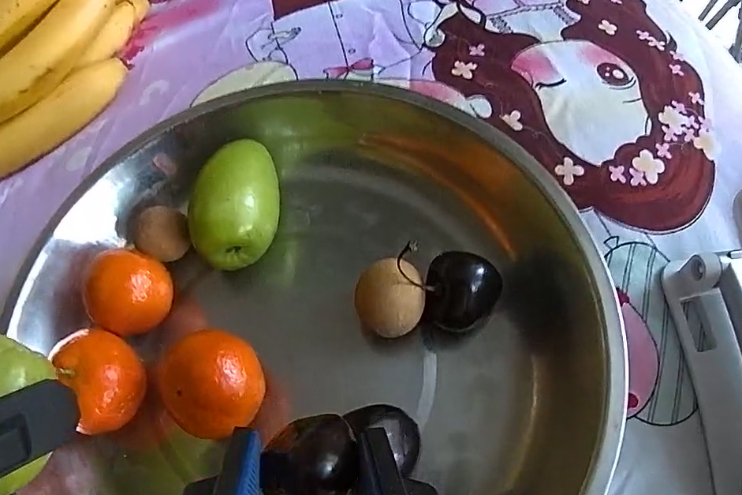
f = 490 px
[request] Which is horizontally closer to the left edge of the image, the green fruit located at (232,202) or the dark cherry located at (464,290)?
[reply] the green fruit
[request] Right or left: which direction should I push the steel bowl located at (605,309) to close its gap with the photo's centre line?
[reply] left
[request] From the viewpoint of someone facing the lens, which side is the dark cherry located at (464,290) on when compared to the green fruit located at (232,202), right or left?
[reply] left
